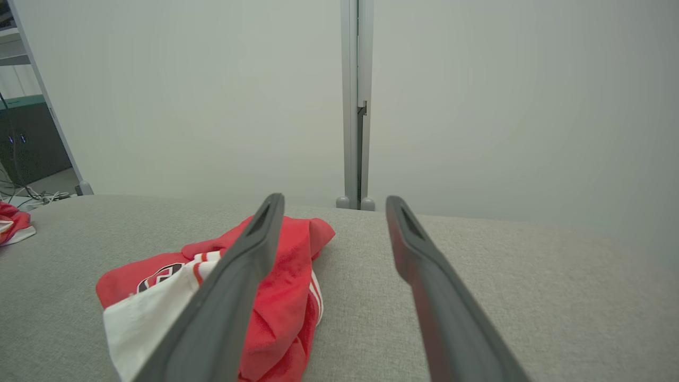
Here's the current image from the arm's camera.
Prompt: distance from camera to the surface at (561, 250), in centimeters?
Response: 32

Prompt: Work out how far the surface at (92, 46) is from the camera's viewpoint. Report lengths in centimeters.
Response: 69

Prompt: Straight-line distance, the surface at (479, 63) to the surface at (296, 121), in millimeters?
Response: 434

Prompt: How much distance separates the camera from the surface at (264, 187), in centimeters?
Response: 77

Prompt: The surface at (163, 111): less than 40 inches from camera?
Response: yes

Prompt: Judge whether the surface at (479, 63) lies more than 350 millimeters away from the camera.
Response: yes

